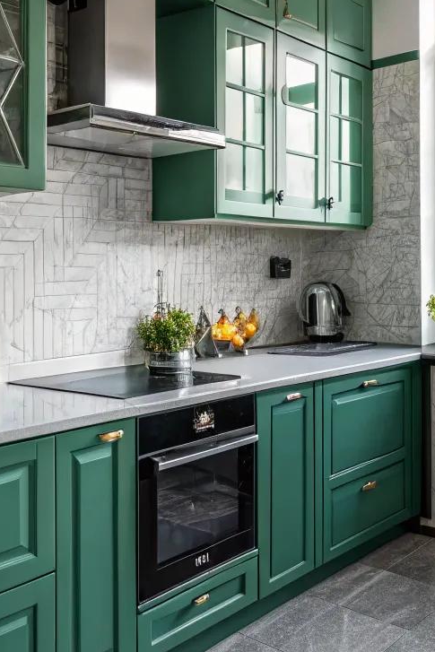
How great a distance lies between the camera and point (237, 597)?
2.72m

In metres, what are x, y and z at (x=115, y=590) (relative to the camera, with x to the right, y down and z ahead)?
(-0.28, 0.72, 2.23)

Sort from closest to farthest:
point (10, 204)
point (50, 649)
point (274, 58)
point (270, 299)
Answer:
1. point (50, 649)
2. point (10, 204)
3. point (274, 58)
4. point (270, 299)

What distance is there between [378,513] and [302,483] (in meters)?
0.64

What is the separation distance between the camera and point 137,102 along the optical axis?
2.79 m

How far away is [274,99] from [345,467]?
1.56m

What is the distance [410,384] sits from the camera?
146 inches

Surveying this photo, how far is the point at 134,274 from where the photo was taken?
3211mm

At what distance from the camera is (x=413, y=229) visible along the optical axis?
397 cm

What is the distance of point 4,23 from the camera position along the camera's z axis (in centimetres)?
220

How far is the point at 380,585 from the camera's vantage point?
3.24 m

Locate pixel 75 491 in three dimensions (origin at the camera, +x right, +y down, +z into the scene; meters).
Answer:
(-0.37, 0.43, 2.08)

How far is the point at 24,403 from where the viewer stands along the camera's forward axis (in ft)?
7.32

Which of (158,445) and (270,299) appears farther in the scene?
(270,299)

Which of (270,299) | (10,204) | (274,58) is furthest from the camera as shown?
(270,299)

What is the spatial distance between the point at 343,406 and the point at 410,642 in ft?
2.84

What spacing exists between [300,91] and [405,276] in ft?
3.55

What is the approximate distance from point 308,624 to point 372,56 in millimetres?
2732

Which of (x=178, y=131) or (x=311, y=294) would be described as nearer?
(x=178, y=131)

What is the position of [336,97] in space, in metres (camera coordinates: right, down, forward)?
(0.57, -1.10, 3.80)

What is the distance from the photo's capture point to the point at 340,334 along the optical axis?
13.4ft

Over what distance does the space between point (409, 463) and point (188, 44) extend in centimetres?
209
